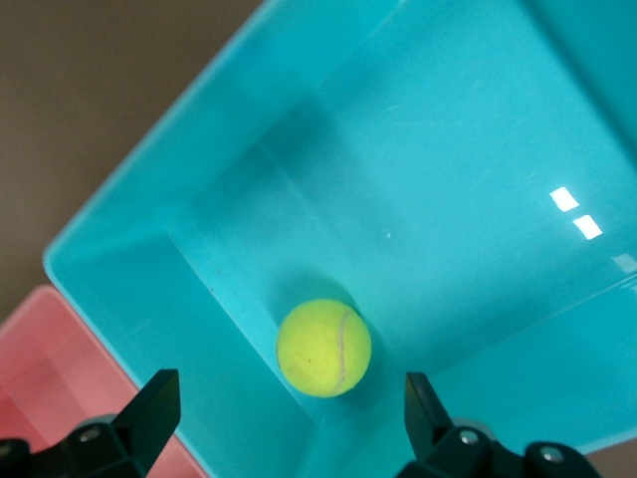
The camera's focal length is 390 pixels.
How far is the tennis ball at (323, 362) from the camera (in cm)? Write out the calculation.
True span ≈ 6.5 cm
Endpoints: (323, 299), (323, 397)
Apparent span = 397 - 299 = 98 px
Depth = focal length × true span / apparent span = 390 × 6.5 / 98 = 25.9 cm
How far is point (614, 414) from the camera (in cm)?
17.4
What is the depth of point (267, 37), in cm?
17.9
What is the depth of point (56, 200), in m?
0.340
